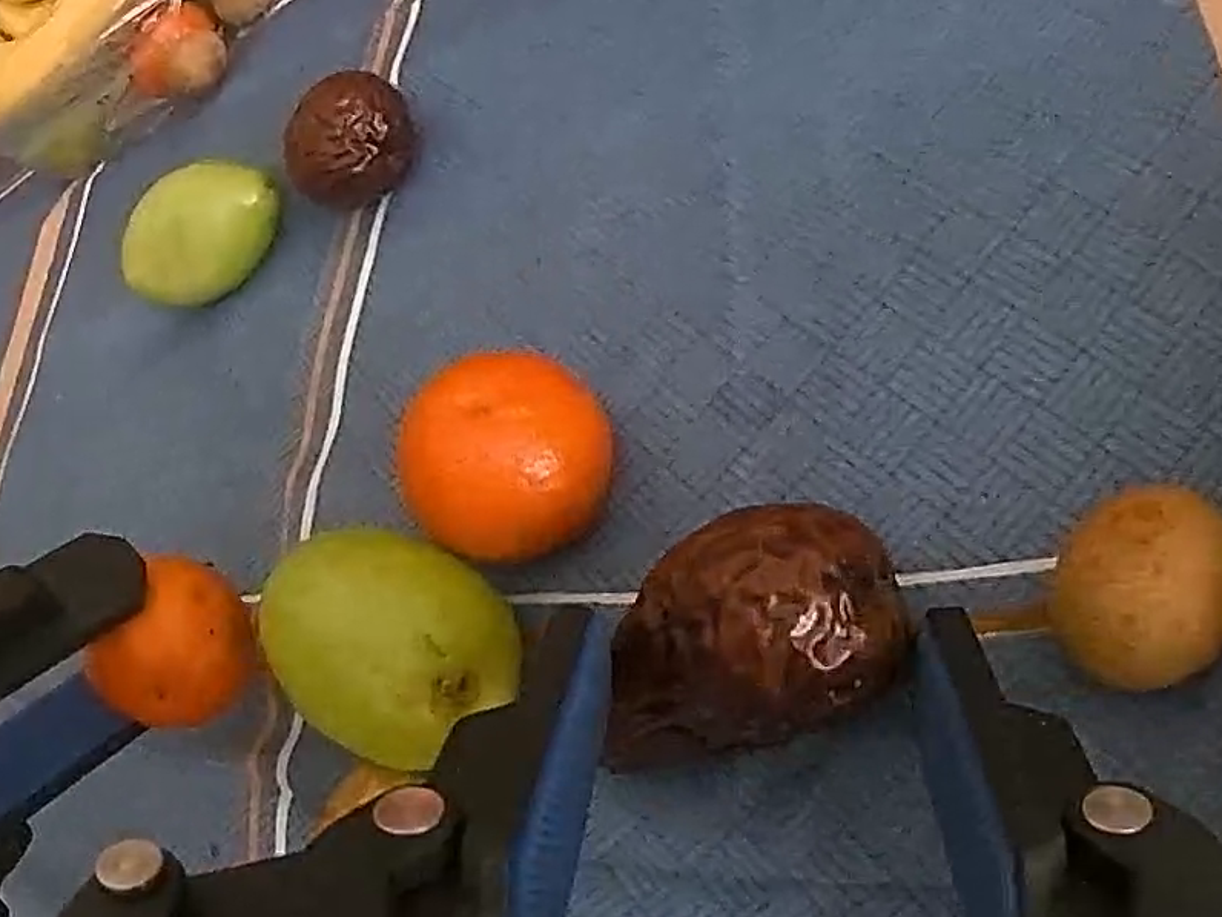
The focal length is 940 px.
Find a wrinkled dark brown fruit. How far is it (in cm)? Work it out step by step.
Position in the image: (766, 628)
Edges: (725, 515), (768, 743)
Span in the image = √((768 − 725)² + (743 − 515)²) = 232 px
Physical span ≈ 3.0 cm
Distance from the camera = focal length × physical span ÷ span in the image = 940 × 3.0 ÷ 232 = 12.2 cm
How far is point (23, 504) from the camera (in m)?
0.253
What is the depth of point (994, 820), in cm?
7.6
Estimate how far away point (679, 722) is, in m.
0.120
